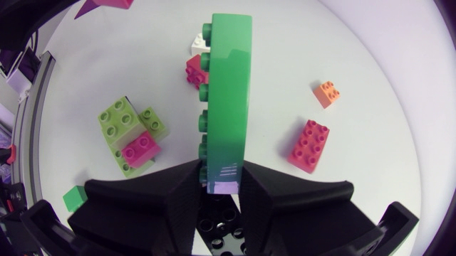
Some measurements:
**Given the magenta brick at (x=143, y=148) and the long green brick at (x=226, y=34), return the one closer to the camera.
1. the long green brick 2. the magenta brick**
1.

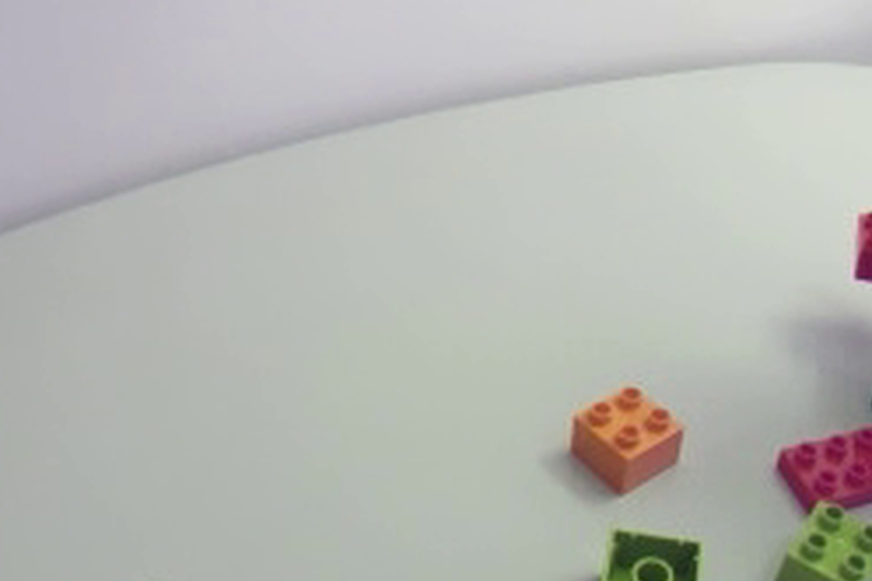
**Given the orange block at (x=628, y=435) and the green brick at (x=838, y=547), return the one closer to the camera.
1. the green brick 2. the orange block**
1.

